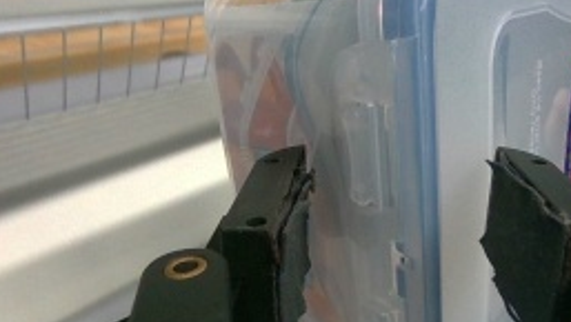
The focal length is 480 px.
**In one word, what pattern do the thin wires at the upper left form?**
Grid

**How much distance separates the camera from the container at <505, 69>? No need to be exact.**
Roughly 131 millimeters

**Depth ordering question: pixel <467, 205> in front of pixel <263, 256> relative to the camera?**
No

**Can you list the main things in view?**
Black gripper fingers, a plastic container, a wire rack

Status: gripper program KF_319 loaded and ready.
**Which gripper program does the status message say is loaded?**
The loaded gripper program is KF_319.

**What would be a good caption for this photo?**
A black gripper is positioned around a clear plastic container with a blue-edged lid.

